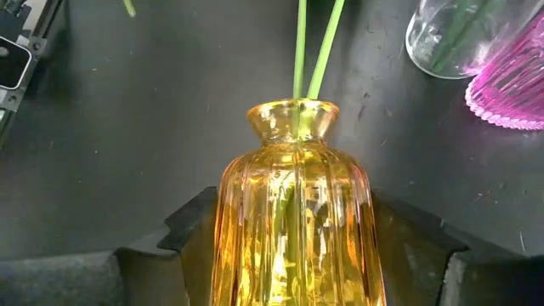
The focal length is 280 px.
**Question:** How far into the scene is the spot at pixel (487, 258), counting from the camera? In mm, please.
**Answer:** It's 55 mm away.

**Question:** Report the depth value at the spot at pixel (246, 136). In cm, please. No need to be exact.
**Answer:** Depth: 21 cm.

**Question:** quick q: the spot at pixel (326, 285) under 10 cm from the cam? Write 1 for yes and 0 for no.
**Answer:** 1

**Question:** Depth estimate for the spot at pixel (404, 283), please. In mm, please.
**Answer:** 74 mm, roughly.

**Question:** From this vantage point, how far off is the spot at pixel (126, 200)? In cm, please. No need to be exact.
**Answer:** 22 cm, roughly.

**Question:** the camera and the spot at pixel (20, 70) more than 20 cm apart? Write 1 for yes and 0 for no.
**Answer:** 1

